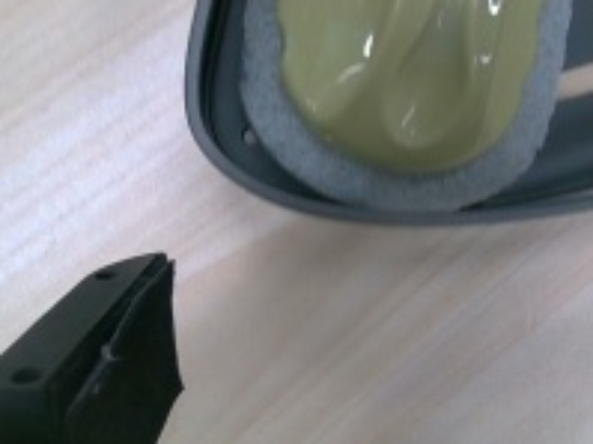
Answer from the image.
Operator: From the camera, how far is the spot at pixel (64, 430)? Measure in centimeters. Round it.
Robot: The camera is 7 centimeters from the spot at pixel (64, 430).
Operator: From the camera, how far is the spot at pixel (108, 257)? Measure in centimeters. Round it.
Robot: The camera is 18 centimeters from the spot at pixel (108, 257).
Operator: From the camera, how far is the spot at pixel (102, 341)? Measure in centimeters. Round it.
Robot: The camera is 8 centimeters from the spot at pixel (102, 341).
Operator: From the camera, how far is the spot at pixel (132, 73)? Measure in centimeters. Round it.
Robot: The camera is 18 centimeters from the spot at pixel (132, 73).
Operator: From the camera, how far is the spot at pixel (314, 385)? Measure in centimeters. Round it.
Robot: The camera is 18 centimeters from the spot at pixel (314, 385).
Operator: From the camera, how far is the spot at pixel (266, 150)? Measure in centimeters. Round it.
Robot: The camera is 16 centimeters from the spot at pixel (266, 150).
